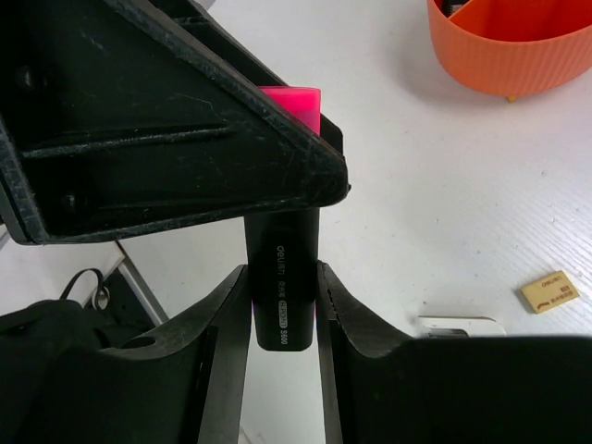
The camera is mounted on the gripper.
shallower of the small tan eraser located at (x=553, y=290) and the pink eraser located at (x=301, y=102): The pink eraser
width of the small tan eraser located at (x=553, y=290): 2.2 centimeters
